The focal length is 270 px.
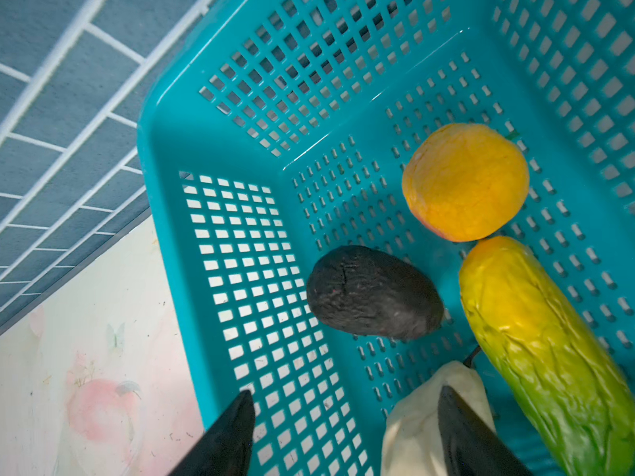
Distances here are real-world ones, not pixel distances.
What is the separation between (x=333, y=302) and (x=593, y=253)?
6.35 inches

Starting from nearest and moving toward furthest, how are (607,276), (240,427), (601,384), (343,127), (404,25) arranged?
(240,427), (601,384), (607,276), (404,25), (343,127)

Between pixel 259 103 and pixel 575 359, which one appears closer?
pixel 575 359

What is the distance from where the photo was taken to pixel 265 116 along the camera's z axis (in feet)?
0.706

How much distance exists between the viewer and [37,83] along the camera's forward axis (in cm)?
22.0

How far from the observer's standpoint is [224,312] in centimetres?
17.0

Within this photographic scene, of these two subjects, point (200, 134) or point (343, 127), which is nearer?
point (200, 134)

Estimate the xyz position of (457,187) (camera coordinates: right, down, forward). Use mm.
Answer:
(71, -24, 131)

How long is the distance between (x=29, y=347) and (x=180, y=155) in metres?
0.568

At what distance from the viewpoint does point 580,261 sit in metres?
0.150

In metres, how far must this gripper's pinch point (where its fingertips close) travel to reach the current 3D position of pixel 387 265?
0.088

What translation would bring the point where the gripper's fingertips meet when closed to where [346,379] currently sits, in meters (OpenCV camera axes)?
(0.016, 0.050, 0.113)

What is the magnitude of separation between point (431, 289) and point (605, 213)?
109 mm

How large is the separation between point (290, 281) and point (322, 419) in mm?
93

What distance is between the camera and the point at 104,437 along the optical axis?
381 mm

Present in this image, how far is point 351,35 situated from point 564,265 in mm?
195

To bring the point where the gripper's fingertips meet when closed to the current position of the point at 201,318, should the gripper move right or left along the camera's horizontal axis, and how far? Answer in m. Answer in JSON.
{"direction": "left", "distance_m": 0.072}

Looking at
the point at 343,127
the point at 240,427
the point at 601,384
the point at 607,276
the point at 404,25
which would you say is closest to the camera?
the point at 240,427

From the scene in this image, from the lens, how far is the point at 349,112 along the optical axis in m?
0.228

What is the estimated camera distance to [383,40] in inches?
7.53

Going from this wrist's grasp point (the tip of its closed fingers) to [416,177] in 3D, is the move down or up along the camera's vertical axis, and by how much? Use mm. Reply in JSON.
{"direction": "up", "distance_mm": 85}

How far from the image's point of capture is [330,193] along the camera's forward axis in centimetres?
24.0

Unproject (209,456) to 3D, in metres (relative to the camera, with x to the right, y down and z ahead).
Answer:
(-0.026, 0.050, 0.067)

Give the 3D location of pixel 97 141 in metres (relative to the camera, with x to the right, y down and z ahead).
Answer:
(-0.208, -0.086, 0.279)

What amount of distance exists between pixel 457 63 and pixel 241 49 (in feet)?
0.503

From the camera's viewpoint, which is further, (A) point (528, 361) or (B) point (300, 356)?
(B) point (300, 356)

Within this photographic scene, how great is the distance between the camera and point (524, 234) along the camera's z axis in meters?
0.166
